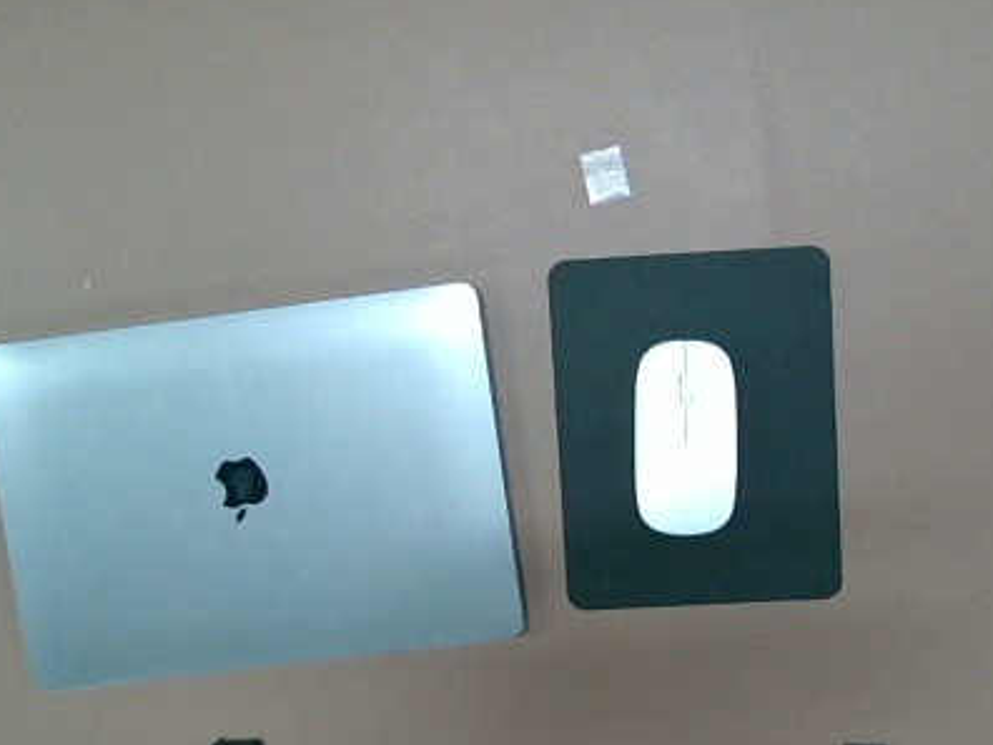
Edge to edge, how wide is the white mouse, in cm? 5.7
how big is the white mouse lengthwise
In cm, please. 11.3
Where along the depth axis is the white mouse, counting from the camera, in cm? 55.0
